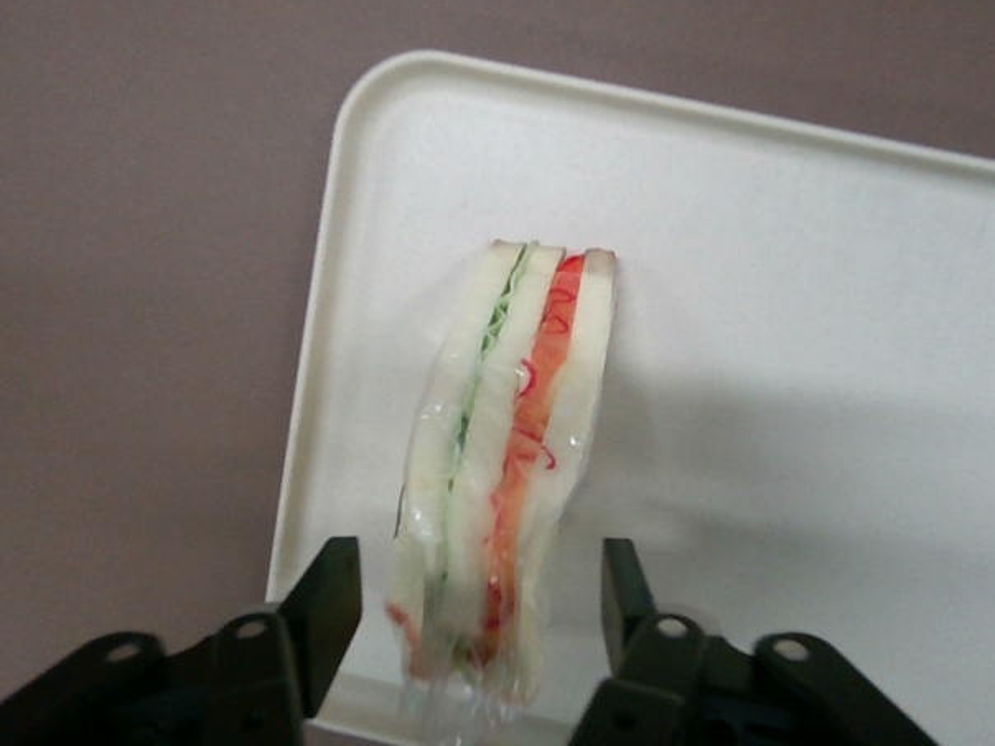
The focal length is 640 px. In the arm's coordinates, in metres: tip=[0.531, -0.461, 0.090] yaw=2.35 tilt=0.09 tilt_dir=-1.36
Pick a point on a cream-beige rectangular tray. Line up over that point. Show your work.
Cream-beige rectangular tray: pixel (822, 368)
Spot straight below the gripper: (484, 562)
Error right in the picture ≈ 0.115 m
Error up in the picture ≈ 0.040 m
Picture right, in the arm's axes = (cos(yaw), sin(yaw)) = (cos(2.35), sin(2.35)) = (-0.703, 0.711)
Picture up, in the arm's axes = (-sin(yaw), cos(yaw)) = (-0.711, -0.703)
Move = error right * picture right + error up * picture up = 0.115 * (-0.703, 0.711) + 0.040 * (-0.711, -0.703) = (-0.109, 0.054) m
Target = tip + move = (0.531, -0.461) + (-0.109, 0.054) = (0.422, -0.407) m
Distance to move = sqrt((-0.109)^2 + 0.054^2) = 0.122 m
Lined up before the move (within 0.02 m)? 0.122 >= 0.02, so no
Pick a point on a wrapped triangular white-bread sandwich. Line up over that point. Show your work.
Wrapped triangular white-bread sandwich: pixel (493, 468)
Spot straight below the gripper: (484, 562)
Error right in the picture ≈ 0.001 m
Error up in the picture ≈ 0.023 m
Picture right, in the arm's axes = (cos(yaw), sin(yaw)) = (cos(2.35), sin(2.35)) = (-0.703, 0.711)
Picture up, in the arm's axes = (-sin(yaw), cos(yaw)) = (-0.711, -0.703)
Move = error right * picture right + error up * picture up = 0.001 * (-0.703, 0.711) + 0.023 * (-0.711, -0.703) = (-0.017, -0.015) m
Target = tip + move = (0.531, -0.461) + (-0.017, -0.015) = (0.514, -0.476) m
Distance to move = sqrt((-0.017)^2 + (-0.015)^2) = 0.023 m
Lined up before the move (within 0.02 m)? 0.023 >= 0.02, so no
